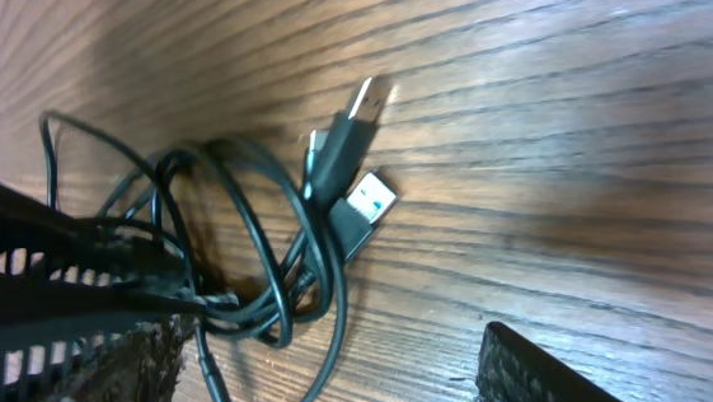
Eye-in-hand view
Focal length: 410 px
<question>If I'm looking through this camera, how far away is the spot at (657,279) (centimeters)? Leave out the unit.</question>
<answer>10.7</answer>
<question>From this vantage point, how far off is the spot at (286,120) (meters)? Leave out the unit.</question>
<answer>0.153</answer>
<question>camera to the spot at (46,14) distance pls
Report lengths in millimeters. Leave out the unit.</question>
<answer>221</answer>
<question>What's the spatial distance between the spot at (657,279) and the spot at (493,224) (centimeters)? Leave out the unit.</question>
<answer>4.1</answer>
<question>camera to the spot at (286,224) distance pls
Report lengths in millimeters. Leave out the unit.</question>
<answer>164</answer>
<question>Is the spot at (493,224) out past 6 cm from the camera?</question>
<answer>yes</answer>
